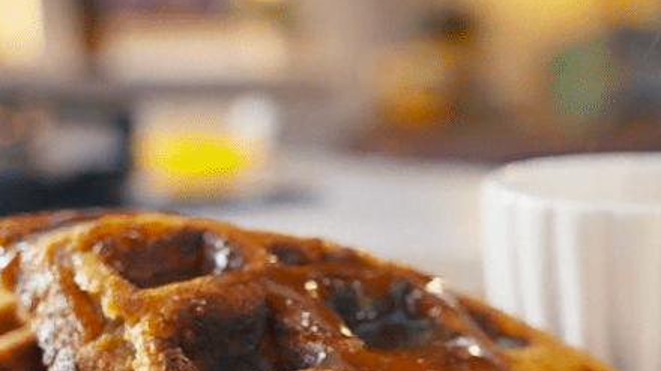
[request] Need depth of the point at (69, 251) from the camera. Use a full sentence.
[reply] The point at (69, 251) is at a depth of 11.1 inches.
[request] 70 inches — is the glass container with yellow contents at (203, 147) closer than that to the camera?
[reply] Yes
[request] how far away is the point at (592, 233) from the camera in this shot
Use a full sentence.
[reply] The z-distance from the camera to the point at (592, 233) is 13.3 inches.
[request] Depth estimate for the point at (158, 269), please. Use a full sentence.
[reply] Measured from the camera, the point at (158, 269) is 11.4 inches away.
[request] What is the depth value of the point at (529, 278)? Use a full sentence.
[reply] From the lens, the point at (529, 278) is about 13.9 inches away.
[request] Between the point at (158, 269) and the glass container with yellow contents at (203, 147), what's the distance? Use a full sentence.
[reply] distance from the point at (158, 269) to the glass container with yellow contents at (203, 147) is roughly 20.3 inches
